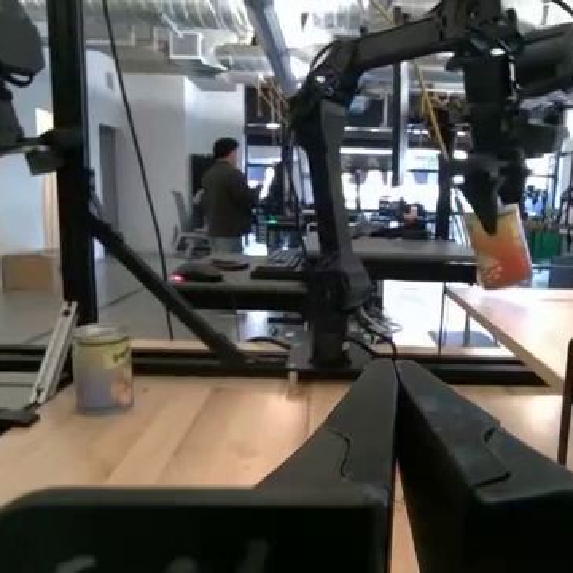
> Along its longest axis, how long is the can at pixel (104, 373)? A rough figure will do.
Approximately 102 mm.
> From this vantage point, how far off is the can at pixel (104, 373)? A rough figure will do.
Somewhere near 608 mm.
